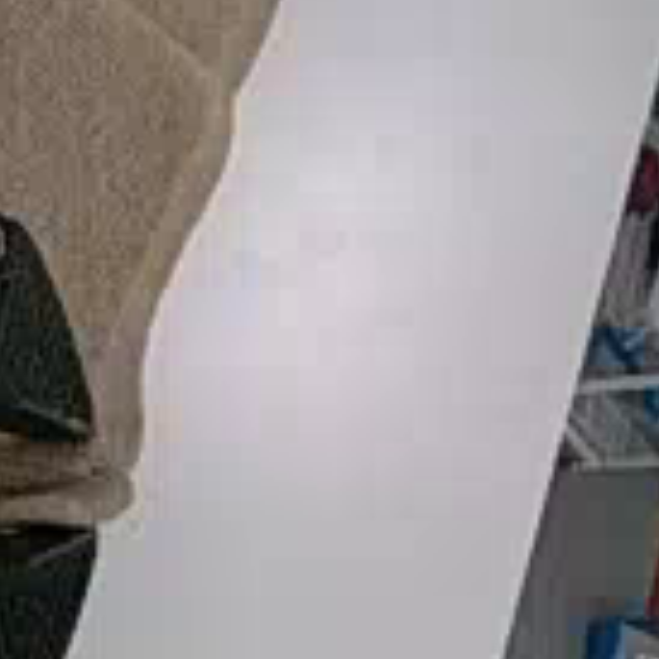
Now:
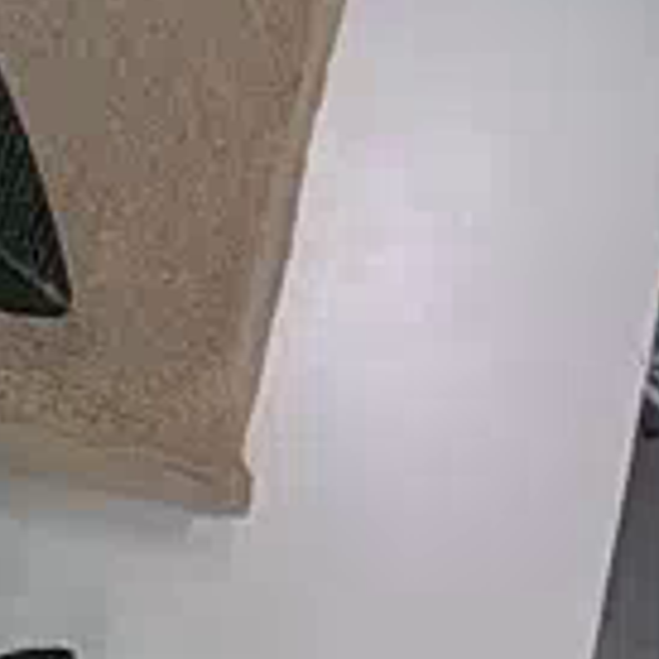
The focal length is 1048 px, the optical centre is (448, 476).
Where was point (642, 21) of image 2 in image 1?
[593, 77]
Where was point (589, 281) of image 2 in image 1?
[525, 321]
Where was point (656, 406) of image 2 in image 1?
[562, 436]
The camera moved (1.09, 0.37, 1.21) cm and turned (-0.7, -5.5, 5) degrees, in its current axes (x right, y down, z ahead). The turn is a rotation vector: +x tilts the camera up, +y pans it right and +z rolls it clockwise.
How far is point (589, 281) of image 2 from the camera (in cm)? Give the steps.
In image 1: (525, 321)
Lens distortion: small
Without the rotation = (525, 321) rotated by (0.7, 5.5, -5) degrees = (613, 295)
Parallax in x = 613 - 589 = 24 px
Pixels from centre = 613 - 448 = 165 px
Depth = (focal length * move right - pixels from centre * move ahead) / parallax = (1048 * 1.09 - 165 * 1.21) / 24 = (1142.32 - 199.65) / 24 = 942.67 / 24 = 39.3 cm
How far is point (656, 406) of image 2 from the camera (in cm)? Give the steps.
In image 1: (562, 436)
Lens distortion: small
Without the rotation = (562, 436) rotated by (0.7, 5.5, -5) degrees = (661, 408)
Parallax in x = 661 - 656 = 5 px, too small to triangulate
Estimated depth ~ 189.0 cm
